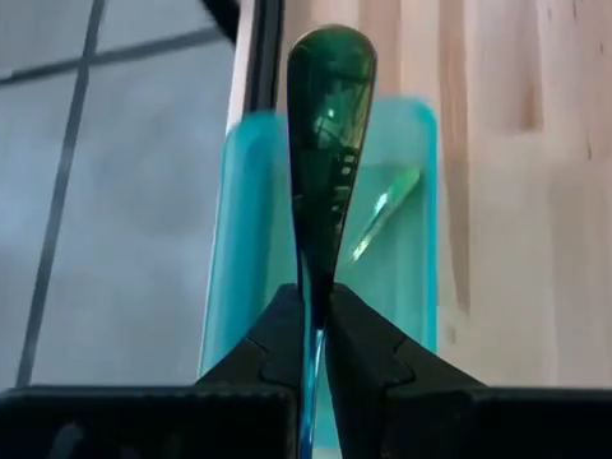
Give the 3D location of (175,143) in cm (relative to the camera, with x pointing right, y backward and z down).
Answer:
(-51.8, -160.1, -34.0)

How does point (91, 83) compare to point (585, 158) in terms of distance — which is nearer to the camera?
point (585, 158)

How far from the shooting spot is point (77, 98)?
1.861 m

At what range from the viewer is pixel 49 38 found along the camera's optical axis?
2046 mm

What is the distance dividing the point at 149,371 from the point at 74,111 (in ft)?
4.123

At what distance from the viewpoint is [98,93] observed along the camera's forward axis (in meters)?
1.817

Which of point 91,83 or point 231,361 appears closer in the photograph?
point 231,361

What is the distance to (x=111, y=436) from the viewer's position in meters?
0.034

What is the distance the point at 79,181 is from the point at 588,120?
1.878 meters

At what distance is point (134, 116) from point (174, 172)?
36.8 centimetres

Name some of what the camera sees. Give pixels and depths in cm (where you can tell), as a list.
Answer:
- teal tray (250, 242): 28.0 cm
- iridescent green-blue spoon (329, 128)

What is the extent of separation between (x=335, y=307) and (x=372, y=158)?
0.684 feet

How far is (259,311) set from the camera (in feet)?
0.928

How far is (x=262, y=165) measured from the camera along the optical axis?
28.2 cm

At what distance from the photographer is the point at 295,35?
13.38 inches

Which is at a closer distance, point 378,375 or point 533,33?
point 378,375

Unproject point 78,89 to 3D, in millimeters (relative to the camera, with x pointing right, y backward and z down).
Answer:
(-1073, -1872, -658)

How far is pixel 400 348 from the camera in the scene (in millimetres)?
71
